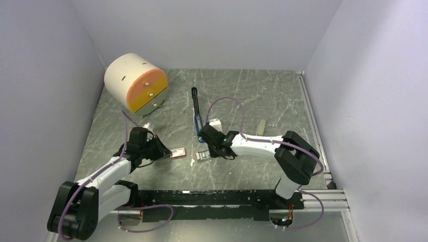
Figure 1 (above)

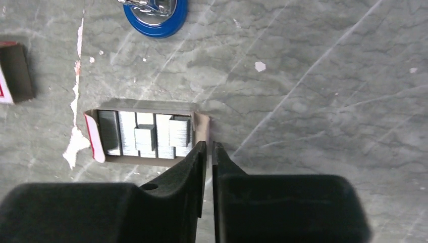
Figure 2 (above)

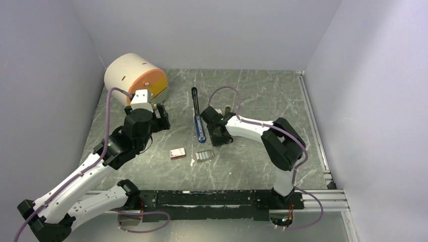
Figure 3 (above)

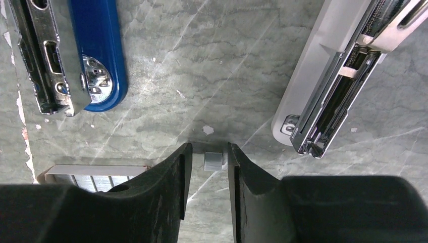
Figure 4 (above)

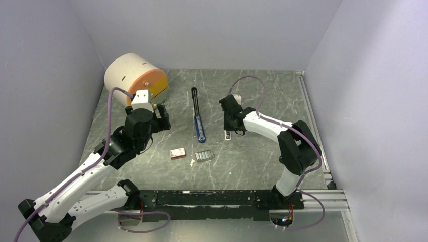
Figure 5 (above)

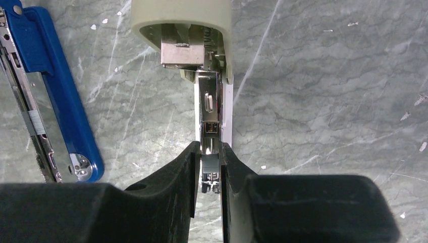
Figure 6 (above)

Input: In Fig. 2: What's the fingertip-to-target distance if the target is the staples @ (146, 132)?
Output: approximately 4.6cm
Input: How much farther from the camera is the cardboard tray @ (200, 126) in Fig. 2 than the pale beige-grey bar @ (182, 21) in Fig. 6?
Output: 9.9cm
